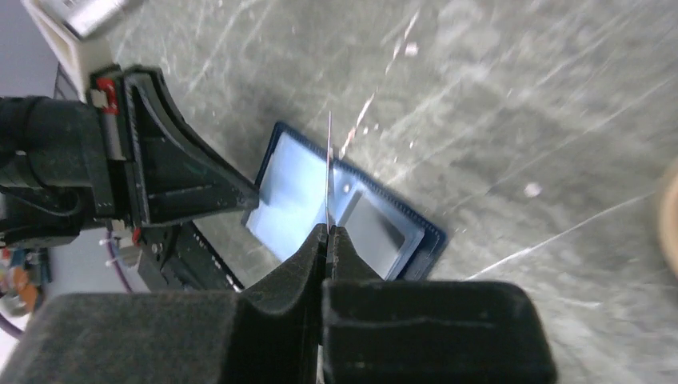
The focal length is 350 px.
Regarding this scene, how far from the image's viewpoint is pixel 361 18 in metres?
0.24

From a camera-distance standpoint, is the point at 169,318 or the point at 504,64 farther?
the point at 504,64

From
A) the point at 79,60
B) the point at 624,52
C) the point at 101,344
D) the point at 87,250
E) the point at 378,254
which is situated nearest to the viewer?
the point at 101,344

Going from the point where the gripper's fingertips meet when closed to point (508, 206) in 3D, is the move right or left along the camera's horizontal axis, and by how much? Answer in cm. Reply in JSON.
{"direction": "right", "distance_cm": 9.9}

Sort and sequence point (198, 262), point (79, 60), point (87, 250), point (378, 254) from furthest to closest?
point (87, 250) > point (198, 262) > point (378, 254) > point (79, 60)

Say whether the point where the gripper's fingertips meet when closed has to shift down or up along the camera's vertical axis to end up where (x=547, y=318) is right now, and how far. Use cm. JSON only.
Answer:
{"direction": "down", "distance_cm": 5.2}

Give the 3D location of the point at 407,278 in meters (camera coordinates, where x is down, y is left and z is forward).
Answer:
(0.059, -0.042, 0.232)

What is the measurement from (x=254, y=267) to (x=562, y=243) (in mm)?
249

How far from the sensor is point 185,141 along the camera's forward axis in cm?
23.5

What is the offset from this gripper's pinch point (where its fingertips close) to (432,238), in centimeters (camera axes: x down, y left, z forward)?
(1.2, -6.1, 7.3)

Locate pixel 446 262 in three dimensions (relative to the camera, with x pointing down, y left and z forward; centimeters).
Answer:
(4.6, -6.4, 21.9)

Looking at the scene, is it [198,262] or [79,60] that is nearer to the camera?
[79,60]

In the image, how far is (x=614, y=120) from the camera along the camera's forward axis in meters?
0.17

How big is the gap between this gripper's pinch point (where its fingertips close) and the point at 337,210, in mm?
106

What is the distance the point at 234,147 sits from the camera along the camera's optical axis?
0.33 m

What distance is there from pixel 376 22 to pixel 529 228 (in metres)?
0.16

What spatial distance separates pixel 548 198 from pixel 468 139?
5.4cm

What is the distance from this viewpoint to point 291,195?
277 mm

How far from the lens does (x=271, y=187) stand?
29.0cm

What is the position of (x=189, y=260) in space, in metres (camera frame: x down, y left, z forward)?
(0.078, 0.174, 0.385)

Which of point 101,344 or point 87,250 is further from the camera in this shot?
point 87,250

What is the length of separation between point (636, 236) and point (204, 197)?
0.26 meters

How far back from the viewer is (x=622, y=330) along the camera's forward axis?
171 mm

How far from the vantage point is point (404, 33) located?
223 mm

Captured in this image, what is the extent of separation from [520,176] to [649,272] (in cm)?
7.3

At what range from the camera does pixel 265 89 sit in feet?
0.97

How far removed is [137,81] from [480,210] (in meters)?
0.22
